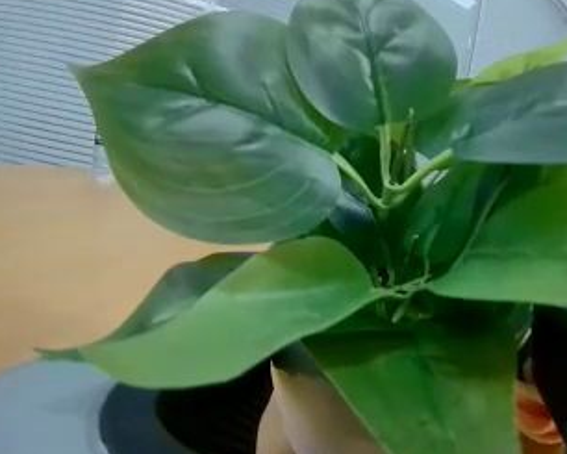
Query: How far is the surface at (434, 4) away from the surface at (508, 34)? Tell me briefly.
Result: I get 586 mm.
Query: please estimate depth for the surface at (360, 119)
Tell me briefly.
Result: Close to 97 mm.
Query: What depth would a depth sensor at the camera report for the surface at (401, 76)? Tell me briefly.
Result: Approximately 87 mm.
